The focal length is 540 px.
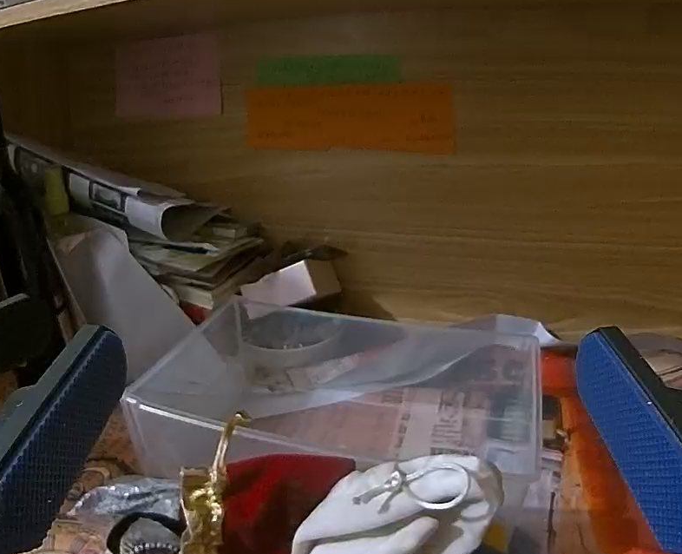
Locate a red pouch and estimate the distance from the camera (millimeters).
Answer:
(268, 503), 268 millimeters

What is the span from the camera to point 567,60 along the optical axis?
0.392 m

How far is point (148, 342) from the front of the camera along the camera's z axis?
45.2 cm

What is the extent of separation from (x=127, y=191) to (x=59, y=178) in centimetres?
7.8

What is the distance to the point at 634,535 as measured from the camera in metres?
0.273

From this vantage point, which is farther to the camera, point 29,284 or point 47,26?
point 29,284

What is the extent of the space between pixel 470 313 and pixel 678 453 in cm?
44.0

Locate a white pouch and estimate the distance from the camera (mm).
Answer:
(398, 521), 217 mm

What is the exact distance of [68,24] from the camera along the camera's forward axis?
368 millimetres

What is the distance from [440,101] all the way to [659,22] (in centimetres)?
20.8

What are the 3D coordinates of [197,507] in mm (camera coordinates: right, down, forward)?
(-76, 126, 263)

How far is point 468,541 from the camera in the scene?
0.696ft

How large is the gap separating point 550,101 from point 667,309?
22.6cm

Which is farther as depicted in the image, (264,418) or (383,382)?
(383,382)

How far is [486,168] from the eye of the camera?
0.452m

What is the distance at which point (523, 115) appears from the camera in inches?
16.64

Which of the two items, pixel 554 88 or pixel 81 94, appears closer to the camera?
pixel 554 88

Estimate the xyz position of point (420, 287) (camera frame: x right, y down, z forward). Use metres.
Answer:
(0.076, 0.011, 0.514)

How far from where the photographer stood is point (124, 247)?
1.480ft
